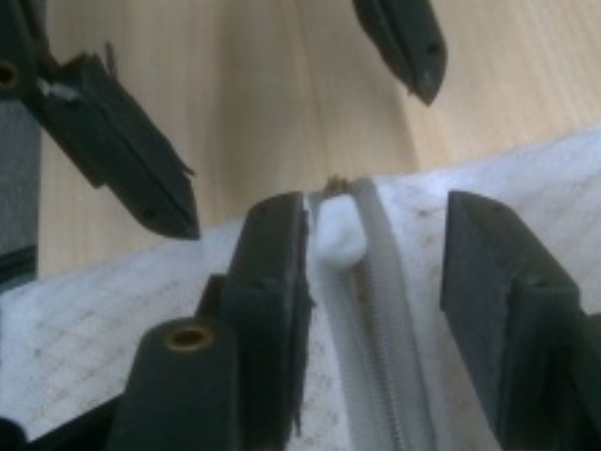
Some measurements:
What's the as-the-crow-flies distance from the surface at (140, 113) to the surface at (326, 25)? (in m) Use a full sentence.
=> A straight line from the surface at (140, 113) to the surface at (326, 25) would be 0.064 metres long.
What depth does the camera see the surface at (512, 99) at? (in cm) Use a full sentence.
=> The surface at (512, 99) appears at a camera distance of 14.3 centimetres.
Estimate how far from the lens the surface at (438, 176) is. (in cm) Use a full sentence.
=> The z-distance from the camera to the surface at (438, 176) is 14.0 centimetres.
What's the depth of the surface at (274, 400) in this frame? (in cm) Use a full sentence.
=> The surface at (274, 400) appears at a camera distance of 7.2 centimetres.
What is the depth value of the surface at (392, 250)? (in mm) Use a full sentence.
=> From where the picture was taken, the surface at (392, 250) is about 135 millimetres away.
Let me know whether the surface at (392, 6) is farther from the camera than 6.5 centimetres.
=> yes
